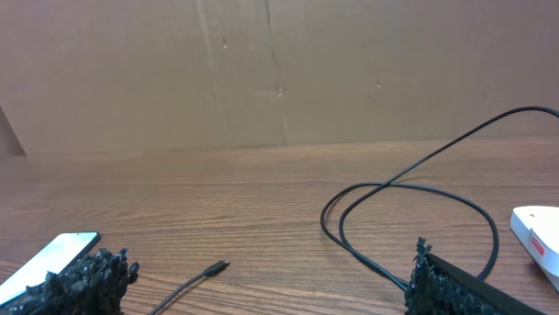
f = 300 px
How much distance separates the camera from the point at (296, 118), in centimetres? 63.4
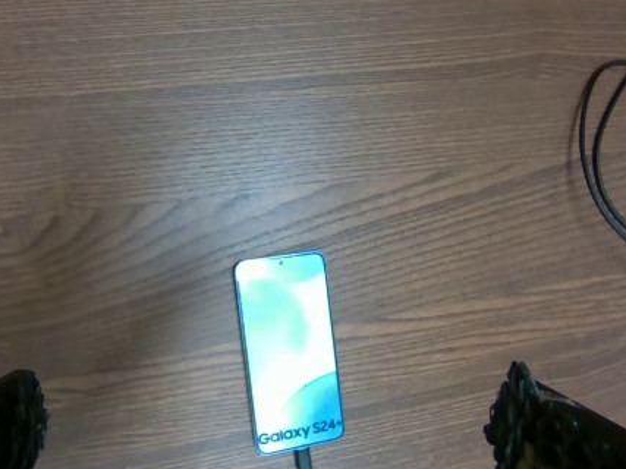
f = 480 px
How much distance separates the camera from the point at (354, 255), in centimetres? 41.6
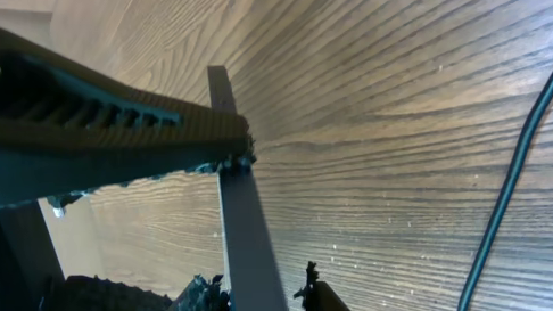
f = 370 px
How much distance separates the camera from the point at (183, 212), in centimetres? 44.5
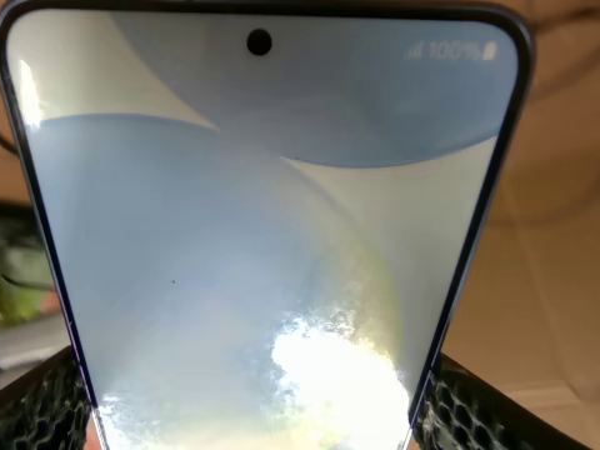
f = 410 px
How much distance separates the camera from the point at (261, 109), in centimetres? 5.9
